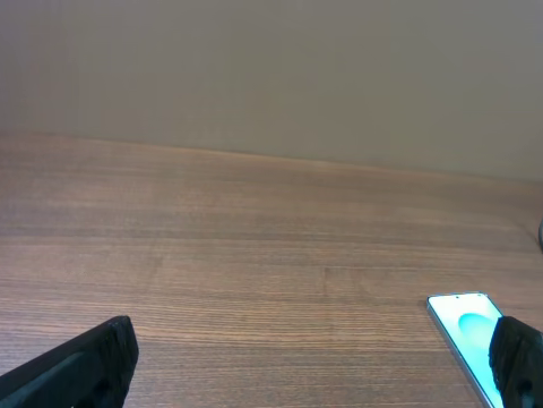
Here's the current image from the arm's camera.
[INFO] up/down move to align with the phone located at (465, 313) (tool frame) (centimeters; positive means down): 18
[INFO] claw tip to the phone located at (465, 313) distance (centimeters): 30
